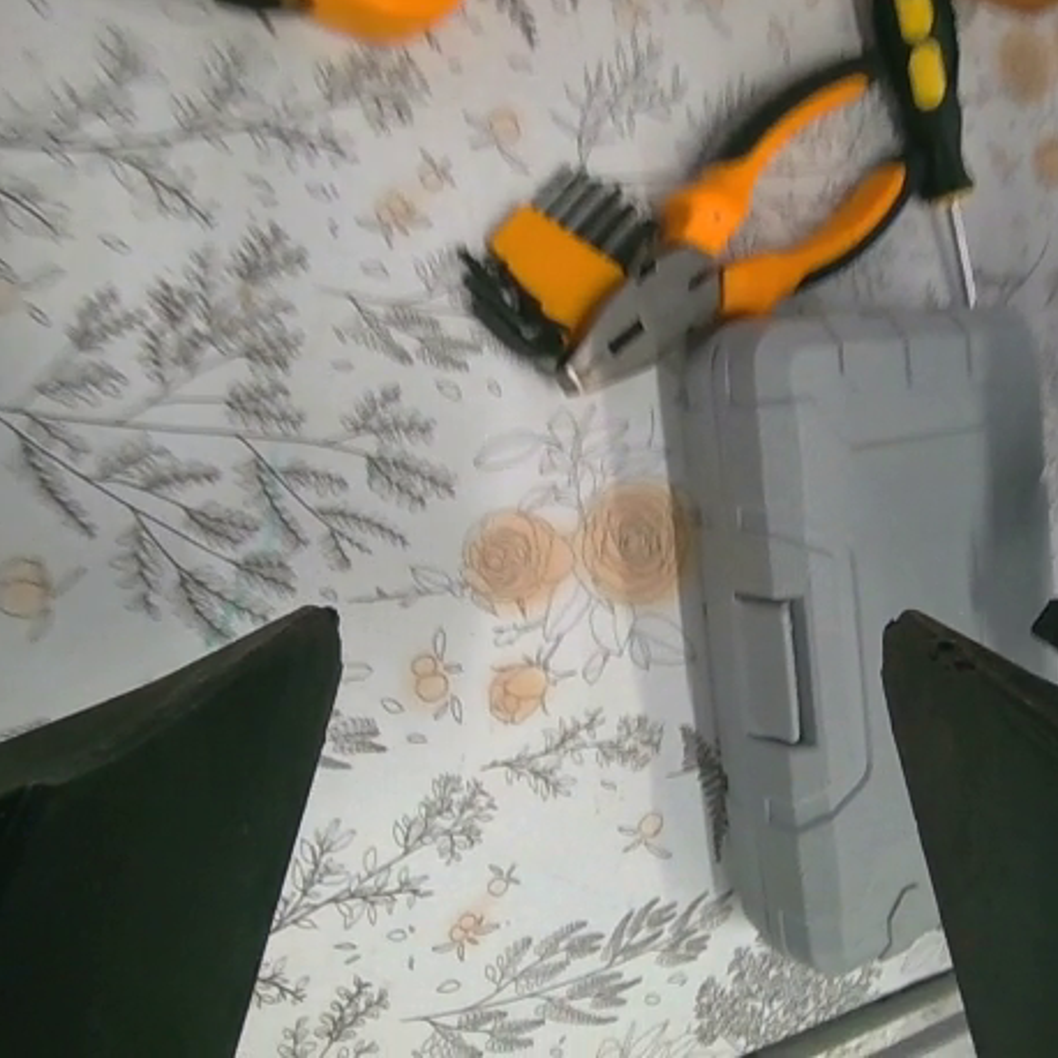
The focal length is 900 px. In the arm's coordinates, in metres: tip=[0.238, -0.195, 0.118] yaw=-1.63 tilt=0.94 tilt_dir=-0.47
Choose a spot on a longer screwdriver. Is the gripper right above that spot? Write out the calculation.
Longer screwdriver: pixel (913, 19)
Where the gripper would land: (420, 568)
Error right in the image ~ 0.159 m
Error up in the image ~ 0.176 m
Image right, in the arm's axes = (cos(yaw), sin(yaw)) = (cos(-1.63), sin(-1.63)) = (-0.059, -0.998)
Image up, in the arm's axes = (-sin(yaw), cos(yaw)) = (0.998, -0.059)
Move = error right * image right + error up * image up = 0.159 * (-0.059, -0.998) + 0.176 * (0.998, -0.059) = (0.166, -0.169) m
Target = tip + move = (0.238, -0.195) + (0.166, -0.169) = (0.404, -0.364) m
Distance to move = sqrt(0.166**2 + (-0.169)**2) = 0.237 m
Lined up (within 0.02 m)? 0.237 >= 0.02, so no
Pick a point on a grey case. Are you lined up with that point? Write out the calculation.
Grey case: pixel (867, 451)
Where the gripper would land: (420, 568)
Error right in the image ~ 0.115 m
Error up in the image ~ 0.032 m
Image right, in the arm's axes = (cos(yaw), sin(yaw)) = (cos(-1.63), sin(-1.63)) = (-0.059, -0.998)
Image up, in the arm's axes = (-sin(yaw), cos(yaw)) = (0.998, -0.059)
Move = error right * image right + error up * image up = 0.115 * (-0.059, -0.998) + 0.032 * (0.998, -0.059) = (0.025, -0.117) m
Target = tip + move = (0.238, -0.195) + (0.025, -0.117) = (0.263, -0.312) m
Distance to move = sqrt(0.025**2 + (-0.117)**2) = 0.120 m
Lined up (within 0.02 m)? 0.120 >= 0.02, so no
